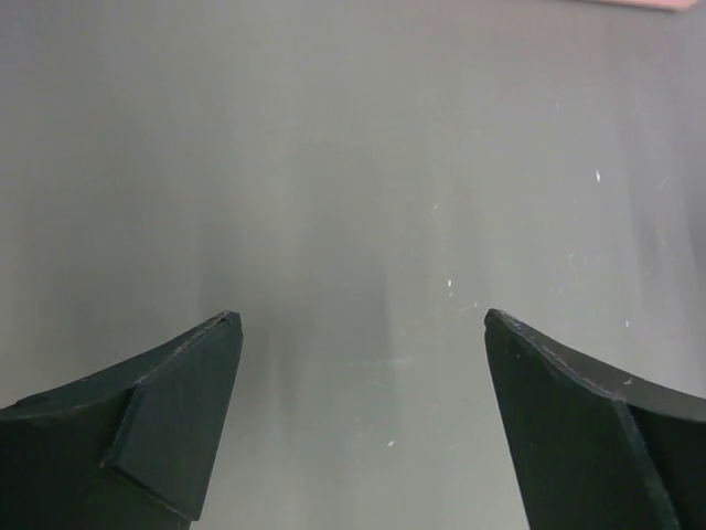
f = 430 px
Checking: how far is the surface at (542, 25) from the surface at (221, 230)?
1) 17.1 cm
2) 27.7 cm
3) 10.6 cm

2

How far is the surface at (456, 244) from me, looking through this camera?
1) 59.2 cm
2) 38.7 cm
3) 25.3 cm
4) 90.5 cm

3

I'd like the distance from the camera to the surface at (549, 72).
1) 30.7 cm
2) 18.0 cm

1

